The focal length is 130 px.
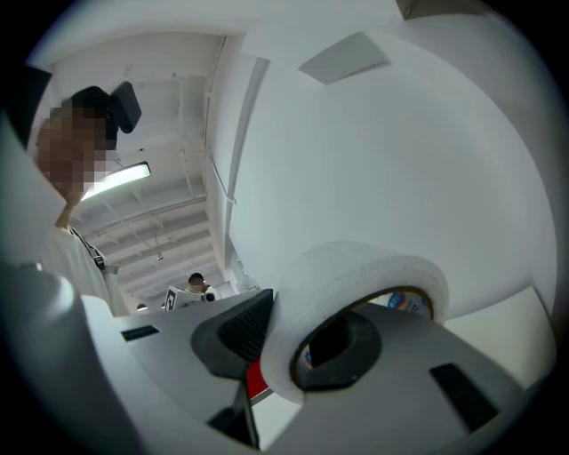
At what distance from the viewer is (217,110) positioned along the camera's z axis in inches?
41.76

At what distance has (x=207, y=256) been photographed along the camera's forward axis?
5.18m

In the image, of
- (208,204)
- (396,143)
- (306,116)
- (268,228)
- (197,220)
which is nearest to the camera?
(396,143)

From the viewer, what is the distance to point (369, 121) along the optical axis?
0.990ft

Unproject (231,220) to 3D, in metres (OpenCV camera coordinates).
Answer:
(-0.773, -0.067, 1.912)

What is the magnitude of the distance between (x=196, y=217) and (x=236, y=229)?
8.675 feet

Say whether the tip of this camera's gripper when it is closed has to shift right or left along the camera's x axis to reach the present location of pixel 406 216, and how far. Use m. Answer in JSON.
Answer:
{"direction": "right", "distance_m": 0.360}

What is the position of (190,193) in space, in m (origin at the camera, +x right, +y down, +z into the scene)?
(-2.108, -0.727, 2.648)

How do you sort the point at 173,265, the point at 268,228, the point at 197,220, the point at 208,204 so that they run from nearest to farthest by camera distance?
1. the point at 268,228
2. the point at 208,204
3. the point at 197,220
4. the point at 173,265

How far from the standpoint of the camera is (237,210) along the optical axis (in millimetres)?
1511

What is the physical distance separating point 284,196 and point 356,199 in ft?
1.37

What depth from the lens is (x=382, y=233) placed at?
0.38m

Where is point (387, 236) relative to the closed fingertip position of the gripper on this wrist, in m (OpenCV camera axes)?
(0.341, -0.016, 0.265)

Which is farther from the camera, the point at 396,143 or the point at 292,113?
the point at 292,113

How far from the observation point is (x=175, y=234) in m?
3.51

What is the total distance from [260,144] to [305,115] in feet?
1.30

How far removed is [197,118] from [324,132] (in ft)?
6.62

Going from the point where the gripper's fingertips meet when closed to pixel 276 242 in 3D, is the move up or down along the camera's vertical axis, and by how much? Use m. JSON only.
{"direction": "down", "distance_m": 0.070}

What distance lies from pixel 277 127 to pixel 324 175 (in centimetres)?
38.9

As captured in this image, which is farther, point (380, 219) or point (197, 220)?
point (197, 220)

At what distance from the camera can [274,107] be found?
584 millimetres

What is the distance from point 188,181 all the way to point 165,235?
7.874 feet

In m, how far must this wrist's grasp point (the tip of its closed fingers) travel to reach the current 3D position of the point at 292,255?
0.76

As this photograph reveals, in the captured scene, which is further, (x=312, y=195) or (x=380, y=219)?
(x=312, y=195)

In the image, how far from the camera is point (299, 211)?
68.8 cm

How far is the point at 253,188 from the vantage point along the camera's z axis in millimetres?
1029

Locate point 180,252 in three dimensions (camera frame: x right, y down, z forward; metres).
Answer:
(-3.773, 1.001, 4.128)
